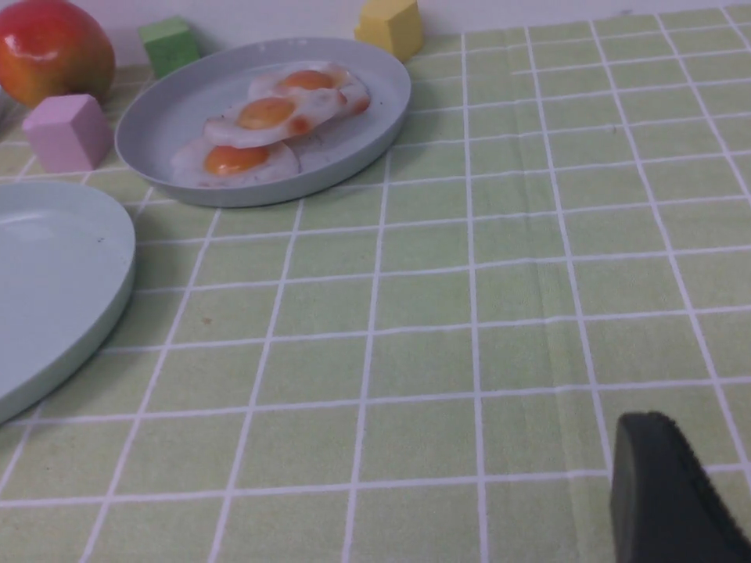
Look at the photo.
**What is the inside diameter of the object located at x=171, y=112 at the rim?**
~17.8 centimetres

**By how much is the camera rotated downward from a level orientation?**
~42°

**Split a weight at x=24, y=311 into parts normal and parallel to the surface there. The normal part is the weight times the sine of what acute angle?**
~89°

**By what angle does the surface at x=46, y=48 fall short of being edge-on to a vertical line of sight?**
~29°

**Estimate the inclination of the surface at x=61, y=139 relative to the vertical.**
~1°

